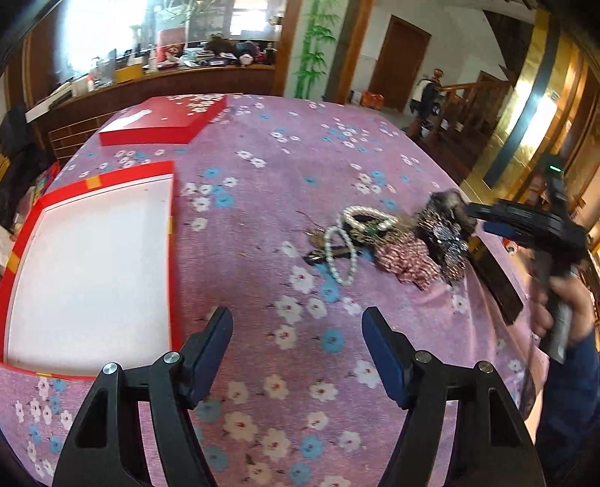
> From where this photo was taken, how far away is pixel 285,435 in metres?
0.131 metres
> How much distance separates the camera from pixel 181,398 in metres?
0.056 metres
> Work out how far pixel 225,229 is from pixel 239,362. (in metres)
0.141 metres
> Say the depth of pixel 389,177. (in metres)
0.388 metres
